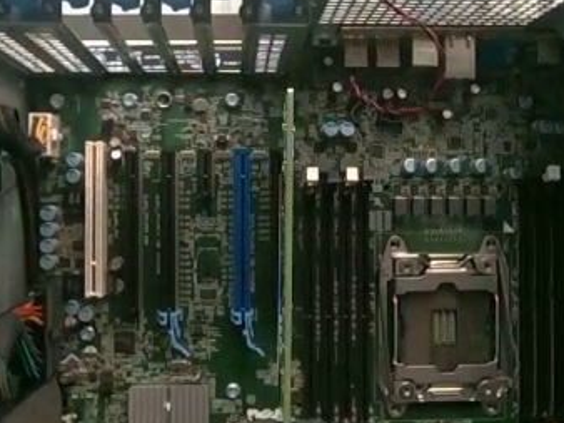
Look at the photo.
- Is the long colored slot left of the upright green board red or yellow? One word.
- Blue
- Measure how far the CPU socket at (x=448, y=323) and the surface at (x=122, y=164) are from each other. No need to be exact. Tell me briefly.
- Straight-line distance, the CPU socket at (x=448, y=323) to the surface at (x=122, y=164): 8 inches.
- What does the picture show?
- It shows the inside of a computer, with a green motherboard holding expansion slots, memory slots and a metal-framed CPU socket.
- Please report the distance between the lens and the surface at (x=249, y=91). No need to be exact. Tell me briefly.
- Seen from the camera, the surface at (x=249, y=91) lies at a depth of 15 inches.
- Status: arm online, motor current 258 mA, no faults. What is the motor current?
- 258 mA
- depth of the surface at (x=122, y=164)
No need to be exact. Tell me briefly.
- The distance between the lens and the surface at (x=122, y=164) is 15 inches.
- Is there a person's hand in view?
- No, there is no hand in view.
